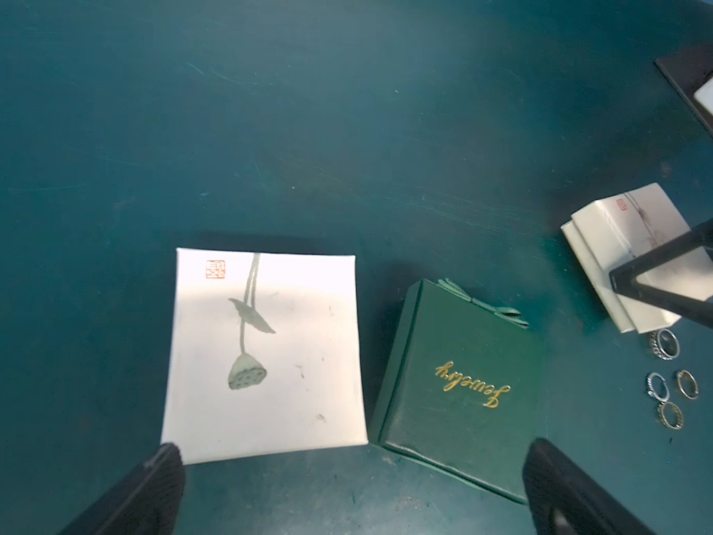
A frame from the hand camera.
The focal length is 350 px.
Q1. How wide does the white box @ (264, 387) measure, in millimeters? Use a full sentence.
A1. Side to side, the width of the white box @ (264, 387) is about 82 millimeters.

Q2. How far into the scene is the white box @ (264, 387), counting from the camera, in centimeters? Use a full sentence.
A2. Relative to the camera, the white box @ (264, 387) sits at a depth of 15.1 centimeters.

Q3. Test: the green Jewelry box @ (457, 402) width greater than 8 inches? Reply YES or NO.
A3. NO.

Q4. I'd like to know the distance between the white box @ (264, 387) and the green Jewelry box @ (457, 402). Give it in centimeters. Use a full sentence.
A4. The vector from the white box @ (264, 387) to the green Jewelry box @ (457, 402) has a length of 9.6 centimeters.

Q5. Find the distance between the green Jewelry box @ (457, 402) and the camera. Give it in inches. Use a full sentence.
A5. The estimated depth of the green Jewelry box @ (457, 402) from the camera is 6.9 inches.

